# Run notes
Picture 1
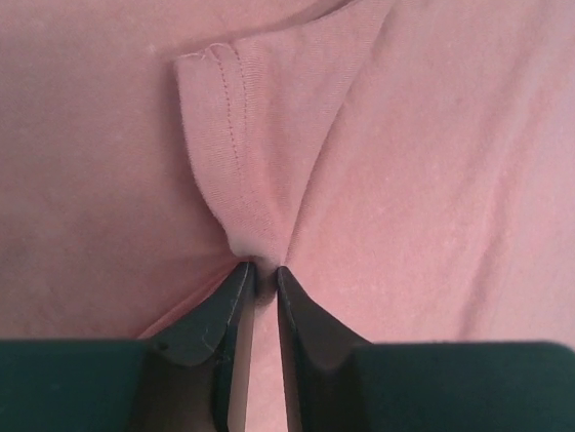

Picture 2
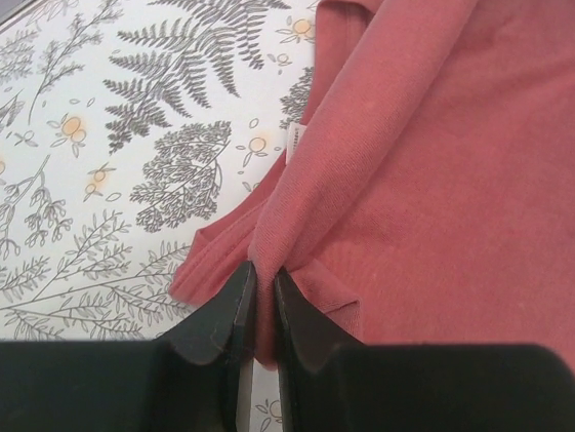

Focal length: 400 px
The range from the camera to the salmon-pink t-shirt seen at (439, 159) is 17.6 centimetres.
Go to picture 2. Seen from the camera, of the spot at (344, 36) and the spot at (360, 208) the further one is the spot at (344, 36).
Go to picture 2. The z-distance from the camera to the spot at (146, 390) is 3.4 centimetres.
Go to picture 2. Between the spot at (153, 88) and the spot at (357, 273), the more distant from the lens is the spot at (153, 88).
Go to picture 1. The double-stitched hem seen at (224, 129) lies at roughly 14.0 centimetres from the camera.
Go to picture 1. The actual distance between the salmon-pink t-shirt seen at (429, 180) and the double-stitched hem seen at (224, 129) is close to 11.1 centimetres.
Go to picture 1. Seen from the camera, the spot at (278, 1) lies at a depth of 13.8 centimetres.
